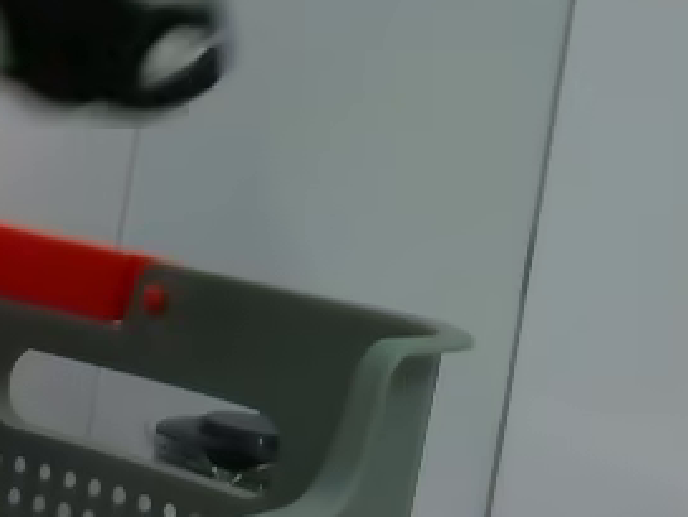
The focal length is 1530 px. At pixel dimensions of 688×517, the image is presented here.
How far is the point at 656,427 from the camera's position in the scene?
941 mm

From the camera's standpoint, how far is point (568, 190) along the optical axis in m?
0.969

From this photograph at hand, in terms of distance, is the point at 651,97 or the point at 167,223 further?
the point at 651,97

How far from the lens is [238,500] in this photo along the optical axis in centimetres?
45.7

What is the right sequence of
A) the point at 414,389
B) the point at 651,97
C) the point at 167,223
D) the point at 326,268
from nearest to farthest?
the point at 414,389
the point at 167,223
the point at 326,268
the point at 651,97

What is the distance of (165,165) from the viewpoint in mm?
676

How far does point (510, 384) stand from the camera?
98.5 centimetres

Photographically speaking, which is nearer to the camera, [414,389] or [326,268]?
[414,389]

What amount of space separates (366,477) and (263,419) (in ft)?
0.892

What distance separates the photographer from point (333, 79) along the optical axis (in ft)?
2.528

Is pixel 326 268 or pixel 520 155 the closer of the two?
pixel 326 268

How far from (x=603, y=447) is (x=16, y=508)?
53.2 centimetres

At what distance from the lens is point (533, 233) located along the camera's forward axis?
3.211 feet

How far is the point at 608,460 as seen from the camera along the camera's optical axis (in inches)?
37.56

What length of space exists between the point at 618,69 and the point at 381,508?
62.7 cm

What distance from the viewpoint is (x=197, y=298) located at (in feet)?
1.535

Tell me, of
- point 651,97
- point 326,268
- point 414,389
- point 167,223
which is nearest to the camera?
point 414,389

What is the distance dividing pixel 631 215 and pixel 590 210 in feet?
0.086

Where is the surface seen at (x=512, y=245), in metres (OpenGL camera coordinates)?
(0.106, 0.008, -0.960)

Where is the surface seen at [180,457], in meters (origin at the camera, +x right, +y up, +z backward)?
(-0.063, -0.076, -0.590)

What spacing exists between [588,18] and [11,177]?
477 mm

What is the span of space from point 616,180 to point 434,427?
19.3cm

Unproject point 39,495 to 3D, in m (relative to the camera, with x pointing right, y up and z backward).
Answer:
(-0.097, -0.075, -0.493)
